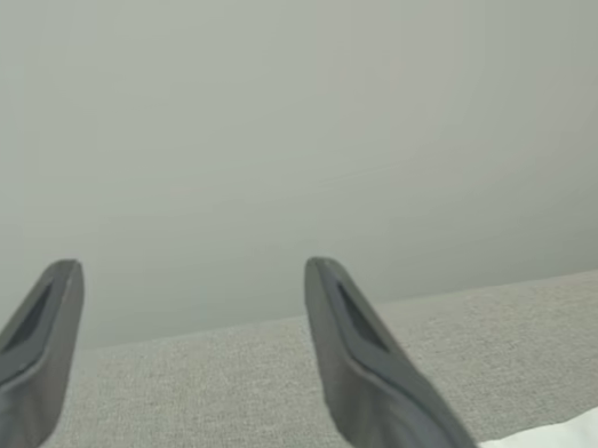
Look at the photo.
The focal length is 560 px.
Prompt: Order the point at <237, 198> and the point at <515, 345> by distance to the camera: which is closest?
Response: The point at <515, 345>

Prompt: depth from camera for the point at <472, 140>
(Unit: centimetres)
Response: ~68.1cm

Prompt: For this image, determine the depth of the point at <181, 118>. (Unit: centimetres)
Response: ~59.3cm

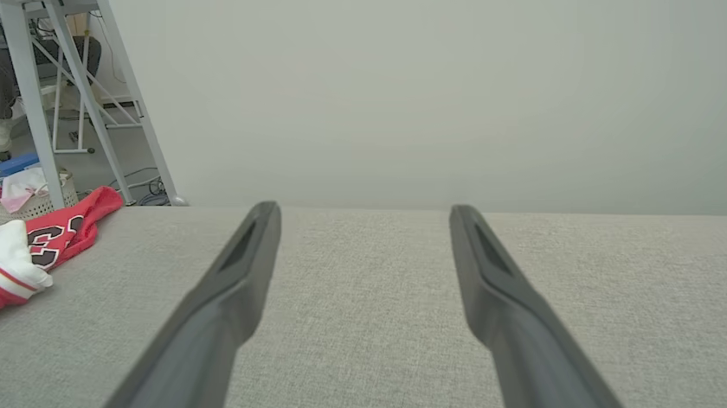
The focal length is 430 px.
Prompt: Order the point at <475, 138> and the point at <495, 334> by distance to the camera: which is closest?
Response: The point at <495, 334>

Prompt: depth from camera for the point at <591, 71>
(Unit: centimetres)
Response: ~55.9cm

Prompt: For this image, determine the depth of the point at <495, 173>. (Unit: centimetres)
Response: ~66.9cm

